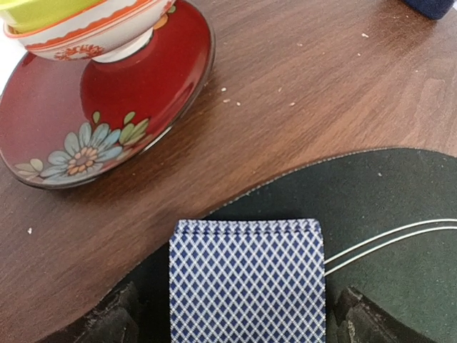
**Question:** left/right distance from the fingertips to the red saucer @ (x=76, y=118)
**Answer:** 9.6cm left

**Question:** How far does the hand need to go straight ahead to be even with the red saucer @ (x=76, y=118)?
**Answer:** 6.0cm

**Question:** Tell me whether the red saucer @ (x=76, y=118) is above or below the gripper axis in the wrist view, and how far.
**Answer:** 7.0cm up

